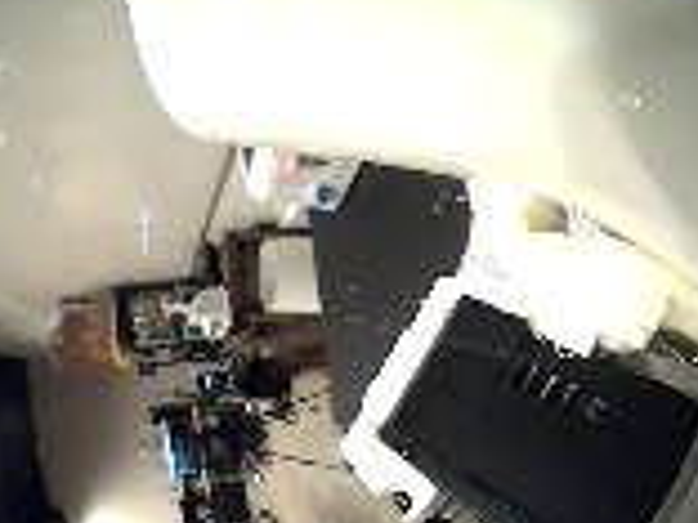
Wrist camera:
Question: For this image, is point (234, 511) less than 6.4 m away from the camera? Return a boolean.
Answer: true

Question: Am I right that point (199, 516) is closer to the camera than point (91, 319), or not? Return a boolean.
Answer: false

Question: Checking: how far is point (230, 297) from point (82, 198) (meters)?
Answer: 0.72

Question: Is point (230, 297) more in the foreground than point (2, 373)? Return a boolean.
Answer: true

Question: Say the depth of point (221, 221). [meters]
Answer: 1.52

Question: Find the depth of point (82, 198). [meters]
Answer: 1.10

